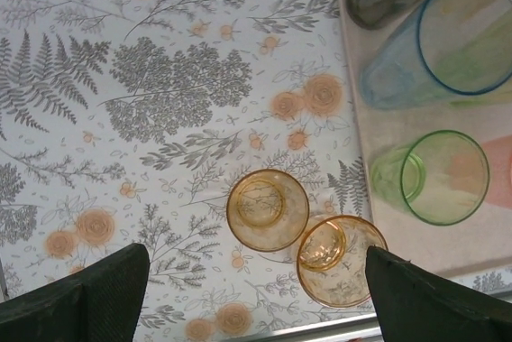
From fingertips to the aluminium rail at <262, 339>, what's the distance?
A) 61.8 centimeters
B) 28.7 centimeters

B

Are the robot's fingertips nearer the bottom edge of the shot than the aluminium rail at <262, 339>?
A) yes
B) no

B

